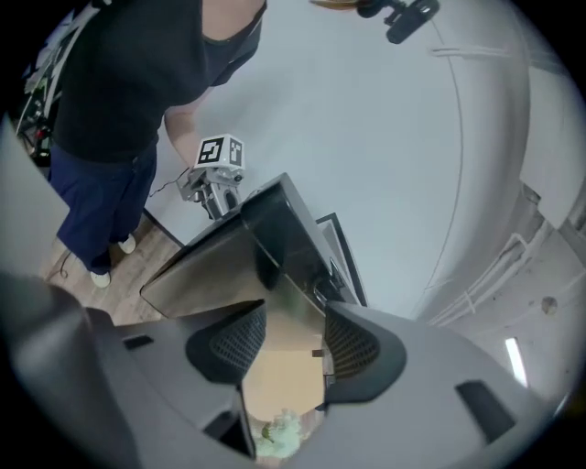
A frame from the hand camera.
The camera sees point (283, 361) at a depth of 580 millimeters.
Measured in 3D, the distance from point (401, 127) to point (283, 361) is 1324 millimeters.
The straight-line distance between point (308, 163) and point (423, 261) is 1577 millimeters.
